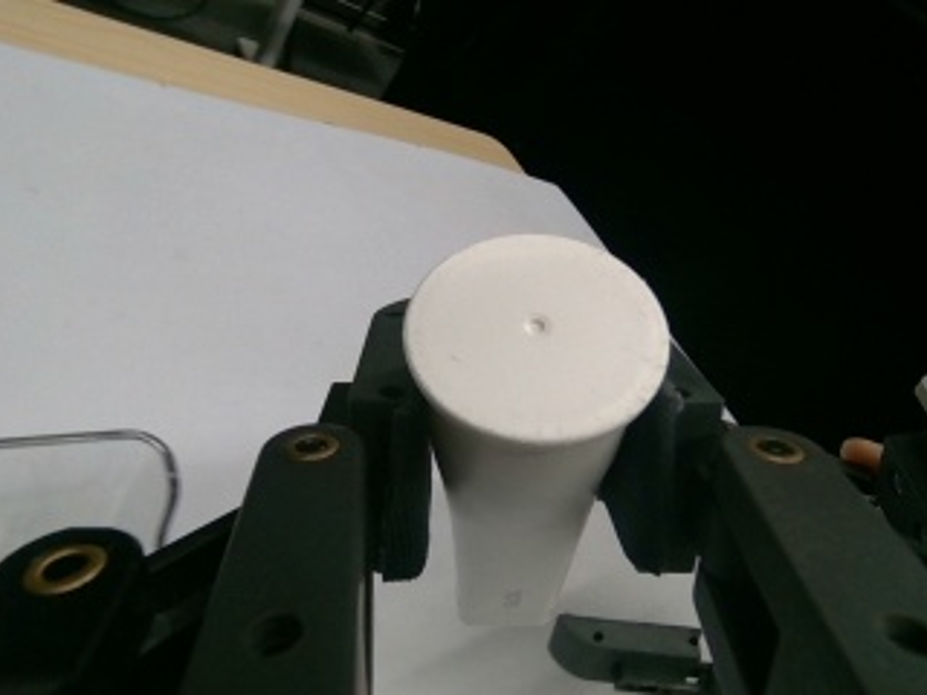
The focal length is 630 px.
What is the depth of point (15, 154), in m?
0.276
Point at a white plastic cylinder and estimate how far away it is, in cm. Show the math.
Position in the image: (537, 340)
Opposite edges: (434, 448), (647, 405)
Apparent span = sqrt((647 - 434)**2 + (448 - 405)**2) = 217 px
Real span ~ 2.8 cm
Depth = focal length * real span / apparent span = 630 * 2.8 / 217 = 8.1 cm
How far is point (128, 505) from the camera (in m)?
0.123
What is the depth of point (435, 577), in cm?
26.5
